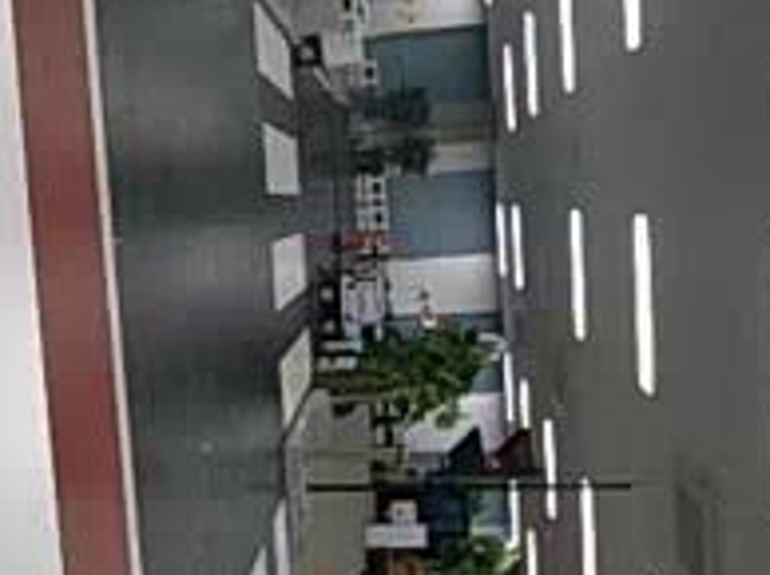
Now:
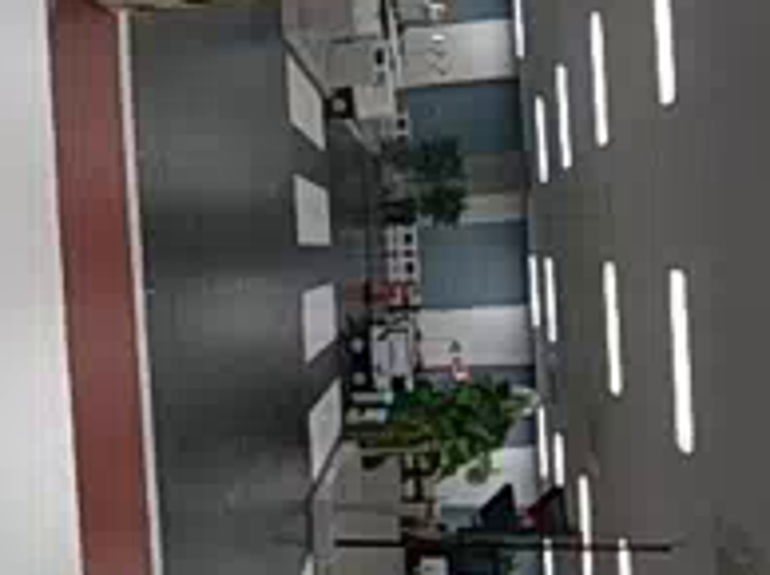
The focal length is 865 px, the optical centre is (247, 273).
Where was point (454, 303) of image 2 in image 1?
[422, 252]
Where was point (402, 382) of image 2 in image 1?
[372, 330]
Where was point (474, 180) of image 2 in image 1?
[442, 129]
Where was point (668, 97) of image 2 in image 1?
[635, 42]
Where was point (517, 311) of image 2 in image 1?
[485, 259]
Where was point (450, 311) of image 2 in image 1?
[419, 259]
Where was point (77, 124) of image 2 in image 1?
[41, 71]
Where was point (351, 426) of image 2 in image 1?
[321, 374]
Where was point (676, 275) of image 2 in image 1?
[640, 220]
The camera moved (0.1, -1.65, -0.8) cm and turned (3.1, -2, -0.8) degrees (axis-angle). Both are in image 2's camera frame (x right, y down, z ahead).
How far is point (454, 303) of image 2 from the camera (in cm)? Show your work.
In image 1: (422, 252)
Lens distortion: small
Without the rotation = (422, 252) rotated by (-3.1, 2, 0.8) degrees = (454, 302)
Parallax in y = 302 − 303 = -1 px, too small to triangulate
Estimated depth ≈ 905.4 cm
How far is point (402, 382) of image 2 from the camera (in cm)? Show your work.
In image 1: (372, 330)
Lens distortion: small
Without the rotation = (372, 330) rotated by (-3.1, 2, 0.8) degrees = (403, 380)
Parallax in y = 380 − 382 = -2 px, too small to triangulate
Estimated depth ≈ 882.2 cm
